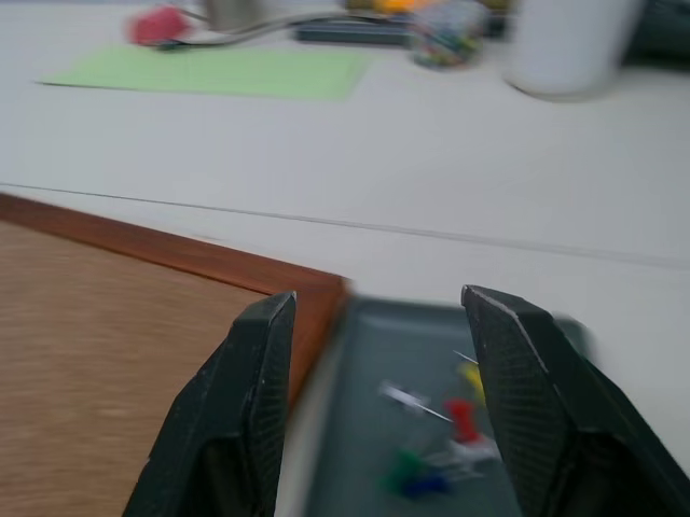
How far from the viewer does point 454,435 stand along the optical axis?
13.9 centimetres

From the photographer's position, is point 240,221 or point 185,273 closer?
point 185,273

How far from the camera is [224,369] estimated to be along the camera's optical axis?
68mm

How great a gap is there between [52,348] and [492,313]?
167mm

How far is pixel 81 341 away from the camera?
16.8 centimetres

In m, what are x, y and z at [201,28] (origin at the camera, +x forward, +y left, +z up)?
(0.489, 0.160, 0.267)

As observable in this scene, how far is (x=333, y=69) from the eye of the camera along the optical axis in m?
0.388

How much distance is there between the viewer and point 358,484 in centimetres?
12.9

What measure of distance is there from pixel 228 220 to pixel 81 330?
0.093 meters

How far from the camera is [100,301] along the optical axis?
0.183 m

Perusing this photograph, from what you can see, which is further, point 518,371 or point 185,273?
point 185,273

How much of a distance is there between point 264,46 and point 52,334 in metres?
0.370

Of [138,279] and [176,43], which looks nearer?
[138,279]

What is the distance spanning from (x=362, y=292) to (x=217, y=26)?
42.0 cm

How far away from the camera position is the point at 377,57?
40.2 cm

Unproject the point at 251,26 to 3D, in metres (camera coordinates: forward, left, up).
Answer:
(0.476, 0.098, 0.262)

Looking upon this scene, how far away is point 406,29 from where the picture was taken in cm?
40.8

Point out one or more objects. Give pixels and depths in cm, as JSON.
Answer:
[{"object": "dark grey tray", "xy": [367, 432], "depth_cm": 14.1}]
